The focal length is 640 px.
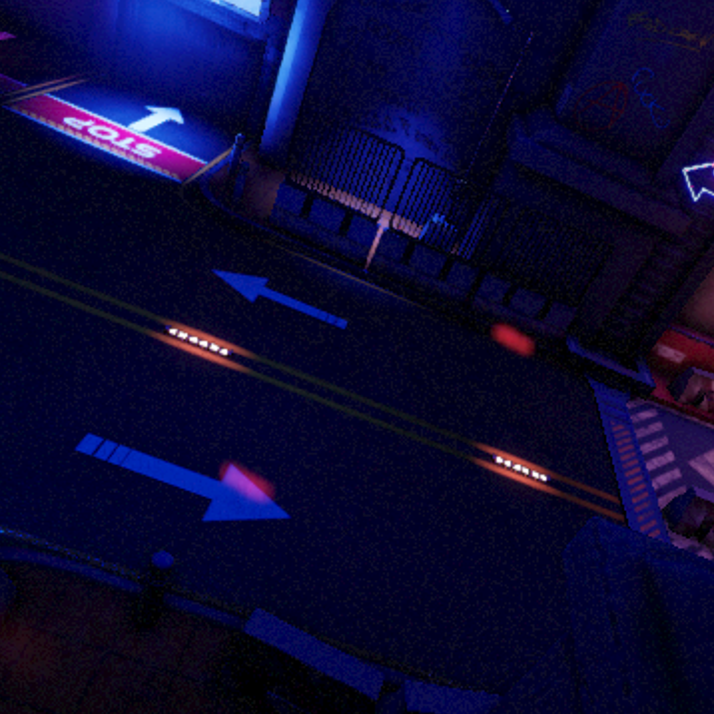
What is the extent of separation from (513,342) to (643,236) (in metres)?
3.94

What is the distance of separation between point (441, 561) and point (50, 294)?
25.2 feet

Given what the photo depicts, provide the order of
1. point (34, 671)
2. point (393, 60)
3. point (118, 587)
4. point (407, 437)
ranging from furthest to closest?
point (393, 60) → point (407, 437) → point (118, 587) → point (34, 671)

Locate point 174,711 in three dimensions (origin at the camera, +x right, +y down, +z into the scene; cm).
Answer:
(-176, 347, 611)

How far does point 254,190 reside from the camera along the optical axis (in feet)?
55.8

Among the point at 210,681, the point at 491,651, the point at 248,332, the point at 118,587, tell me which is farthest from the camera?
the point at 248,332

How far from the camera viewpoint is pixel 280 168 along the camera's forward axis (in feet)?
62.2

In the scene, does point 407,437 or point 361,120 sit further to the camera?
point 361,120

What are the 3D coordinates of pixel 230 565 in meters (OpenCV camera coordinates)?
(-1.54, 2.62, 7.88)

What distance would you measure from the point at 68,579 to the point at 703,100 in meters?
14.8

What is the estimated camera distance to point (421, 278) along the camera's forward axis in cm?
1561

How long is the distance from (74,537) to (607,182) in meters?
12.8

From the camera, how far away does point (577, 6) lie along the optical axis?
1605cm

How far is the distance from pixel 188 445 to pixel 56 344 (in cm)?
271

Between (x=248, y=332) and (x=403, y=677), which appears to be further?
(x=248, y=332)

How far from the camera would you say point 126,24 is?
794 inches

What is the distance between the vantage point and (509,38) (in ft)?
54.6

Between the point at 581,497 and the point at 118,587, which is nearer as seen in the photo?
the point at 118,587

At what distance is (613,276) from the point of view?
51.5ft

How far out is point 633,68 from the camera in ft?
45.5

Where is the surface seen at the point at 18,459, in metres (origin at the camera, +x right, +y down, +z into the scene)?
(-4.15, 1.31, 8.15)

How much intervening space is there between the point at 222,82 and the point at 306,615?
17990 millimetres

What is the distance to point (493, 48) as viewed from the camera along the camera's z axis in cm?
1683
